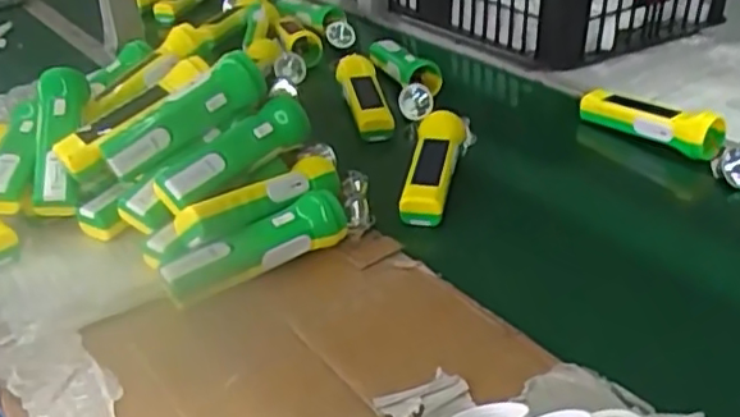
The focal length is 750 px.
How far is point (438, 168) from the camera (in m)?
0.756
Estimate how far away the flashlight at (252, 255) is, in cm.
64.1
